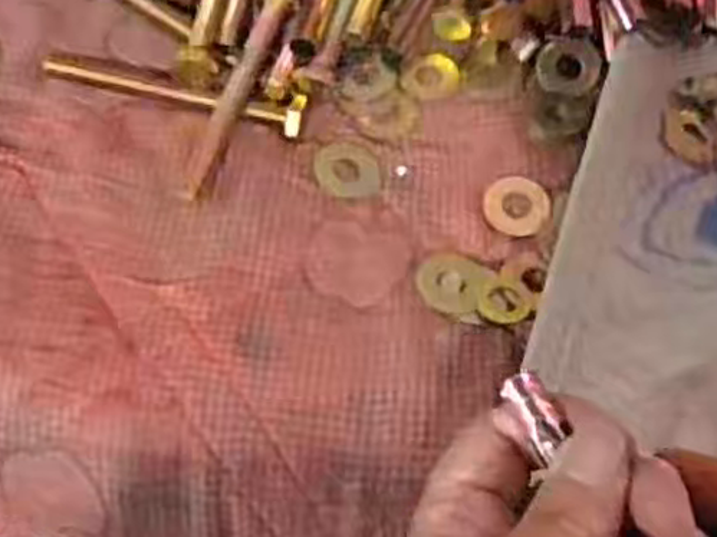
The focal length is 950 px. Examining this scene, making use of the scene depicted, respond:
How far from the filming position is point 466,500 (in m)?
0.24

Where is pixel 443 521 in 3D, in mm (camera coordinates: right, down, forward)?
(21, 63, 238)

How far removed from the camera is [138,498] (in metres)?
0.31

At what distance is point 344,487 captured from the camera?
0.965ft

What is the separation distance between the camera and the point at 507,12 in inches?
14.96

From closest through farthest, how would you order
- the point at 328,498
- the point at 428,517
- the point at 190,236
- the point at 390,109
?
the point at 428,517 < the point at 328,498 < the point at 190,236 < the point at 390,109

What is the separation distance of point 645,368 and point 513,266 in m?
0.06

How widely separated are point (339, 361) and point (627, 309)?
0.10m

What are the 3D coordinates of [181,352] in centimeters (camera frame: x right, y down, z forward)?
(-5.8, 2.8, 31.2)

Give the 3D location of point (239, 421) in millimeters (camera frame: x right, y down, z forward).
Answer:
(-38, 49, 303)

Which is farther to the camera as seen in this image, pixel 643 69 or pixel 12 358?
pixel 643 69

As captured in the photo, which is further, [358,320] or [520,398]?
[358,320]

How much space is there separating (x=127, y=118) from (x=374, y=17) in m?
0.11

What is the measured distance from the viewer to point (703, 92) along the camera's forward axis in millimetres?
358

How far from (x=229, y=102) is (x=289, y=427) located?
127mm

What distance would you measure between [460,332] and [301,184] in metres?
0.08

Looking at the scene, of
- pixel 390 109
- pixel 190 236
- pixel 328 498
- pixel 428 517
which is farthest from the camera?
pixel 390 109

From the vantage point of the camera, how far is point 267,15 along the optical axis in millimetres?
372

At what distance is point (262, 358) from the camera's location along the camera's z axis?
0.31 meters

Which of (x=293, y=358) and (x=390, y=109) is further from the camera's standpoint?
(x=390, y=109)

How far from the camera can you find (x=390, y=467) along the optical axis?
0.964 ft

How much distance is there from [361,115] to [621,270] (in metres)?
0.12

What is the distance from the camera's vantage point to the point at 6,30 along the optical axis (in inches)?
14.89
